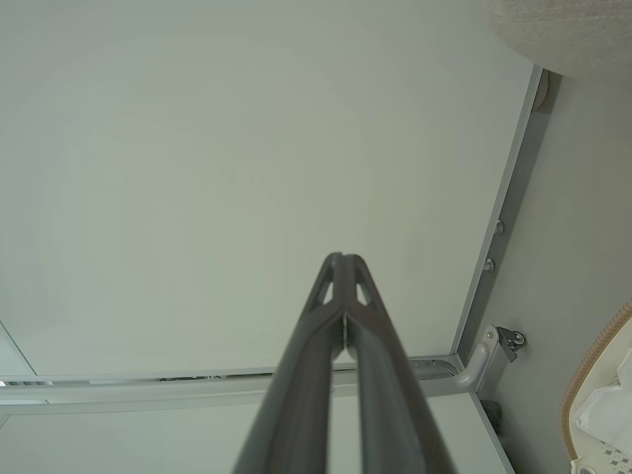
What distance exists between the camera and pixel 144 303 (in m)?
0.781

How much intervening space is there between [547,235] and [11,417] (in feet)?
4.097

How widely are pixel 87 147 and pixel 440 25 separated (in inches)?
26.11

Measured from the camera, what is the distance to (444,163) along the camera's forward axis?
640 millimetres

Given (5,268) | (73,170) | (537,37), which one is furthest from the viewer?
(5,268)

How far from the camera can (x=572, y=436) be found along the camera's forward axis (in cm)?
40.0

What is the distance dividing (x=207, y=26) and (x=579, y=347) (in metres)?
0.855

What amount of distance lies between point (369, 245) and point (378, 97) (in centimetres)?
31.3

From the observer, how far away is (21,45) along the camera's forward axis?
0.519 m

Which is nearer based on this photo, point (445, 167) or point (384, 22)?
point (384, 22)

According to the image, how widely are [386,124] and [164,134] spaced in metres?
0.412

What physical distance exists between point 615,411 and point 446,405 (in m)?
0.438

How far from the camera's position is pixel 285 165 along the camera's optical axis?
2.088 ft

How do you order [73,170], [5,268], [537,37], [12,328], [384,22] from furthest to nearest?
[12,328] > [5,268] > [73,170] > [384,22] > [537,37]

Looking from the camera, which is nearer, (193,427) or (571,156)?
(571,156)

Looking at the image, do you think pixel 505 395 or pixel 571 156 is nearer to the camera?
pixel 571 156

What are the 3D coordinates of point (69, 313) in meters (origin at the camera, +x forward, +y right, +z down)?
(0.786, -0.590, 0.182)

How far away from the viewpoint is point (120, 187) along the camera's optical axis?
646mm

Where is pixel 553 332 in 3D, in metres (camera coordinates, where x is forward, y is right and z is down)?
(0.617, 0.479, 0.194)

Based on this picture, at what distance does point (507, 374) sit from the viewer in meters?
0.774

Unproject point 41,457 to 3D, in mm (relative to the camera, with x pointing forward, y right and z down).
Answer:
(667, -573, 460)

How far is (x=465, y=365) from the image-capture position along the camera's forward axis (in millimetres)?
947

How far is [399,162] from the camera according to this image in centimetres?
63.7
